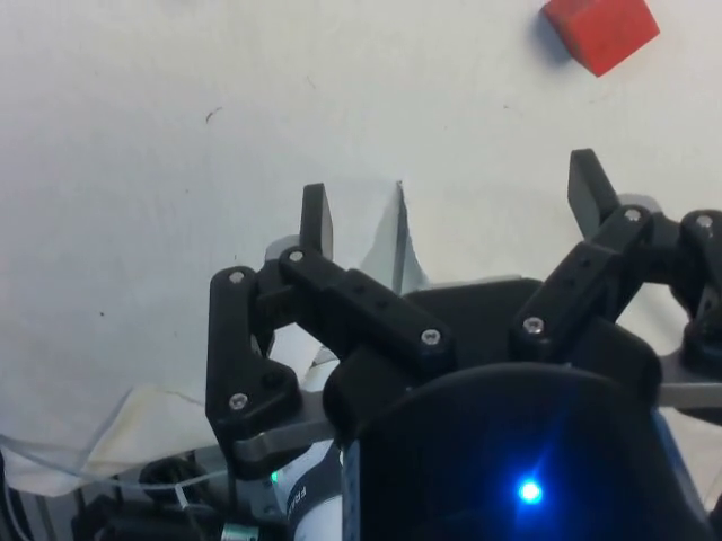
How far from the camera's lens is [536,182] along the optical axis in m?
0.576

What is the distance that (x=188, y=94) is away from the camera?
0.510m

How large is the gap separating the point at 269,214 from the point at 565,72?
0.848 ft

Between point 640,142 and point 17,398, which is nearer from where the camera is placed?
point 640,142

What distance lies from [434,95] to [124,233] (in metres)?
0.275

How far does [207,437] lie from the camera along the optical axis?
0.685m

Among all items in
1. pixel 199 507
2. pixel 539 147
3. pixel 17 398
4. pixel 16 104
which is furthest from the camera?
pixel 199 507

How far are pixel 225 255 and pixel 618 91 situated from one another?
345 millimetres

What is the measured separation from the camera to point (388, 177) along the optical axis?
561mm

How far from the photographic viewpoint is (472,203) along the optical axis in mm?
581

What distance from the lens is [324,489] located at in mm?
551

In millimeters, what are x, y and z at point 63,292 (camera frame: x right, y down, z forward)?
(-257, 8, 593)

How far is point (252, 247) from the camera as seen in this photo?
585 mm

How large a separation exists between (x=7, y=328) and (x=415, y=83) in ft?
1.345

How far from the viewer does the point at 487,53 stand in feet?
1.686

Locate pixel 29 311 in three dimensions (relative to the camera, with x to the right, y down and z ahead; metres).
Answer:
(-0.289, 0.025, 0.601)

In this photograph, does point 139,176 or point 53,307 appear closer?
point 139,176

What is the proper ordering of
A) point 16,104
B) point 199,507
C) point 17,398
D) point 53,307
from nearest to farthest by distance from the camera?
point 16,104 < point 53,307 < point 17,398 < point 199,507

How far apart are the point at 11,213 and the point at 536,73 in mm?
424

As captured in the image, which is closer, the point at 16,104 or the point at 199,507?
the point at 16,104

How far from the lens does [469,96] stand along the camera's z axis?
1.741 feet

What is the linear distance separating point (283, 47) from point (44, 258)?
0.266 meters

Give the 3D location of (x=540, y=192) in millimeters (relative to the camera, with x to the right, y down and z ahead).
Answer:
(150, -77, 581)
